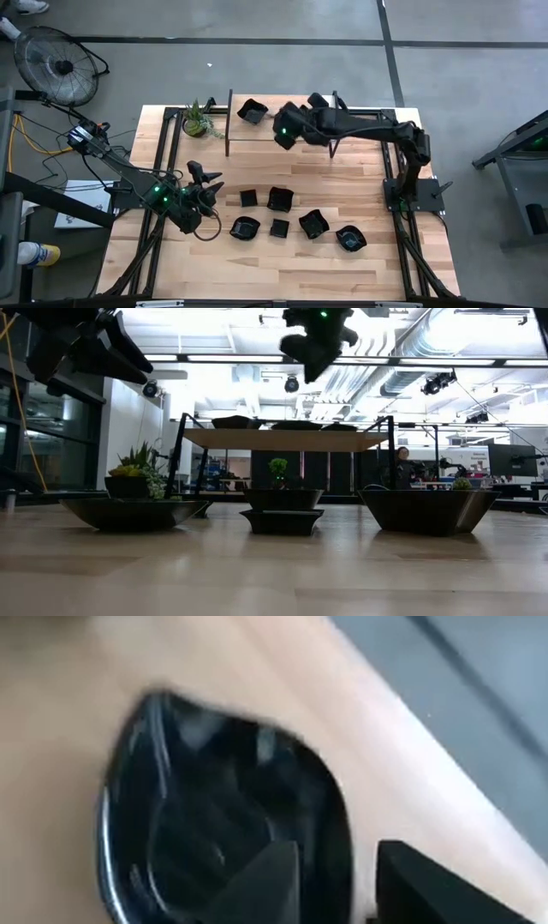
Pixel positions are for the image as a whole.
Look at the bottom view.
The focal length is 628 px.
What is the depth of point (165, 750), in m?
0.197
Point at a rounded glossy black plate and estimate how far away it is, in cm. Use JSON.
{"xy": [217, 837], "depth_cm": 19.4}
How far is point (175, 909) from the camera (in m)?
0.180
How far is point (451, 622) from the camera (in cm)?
189.9
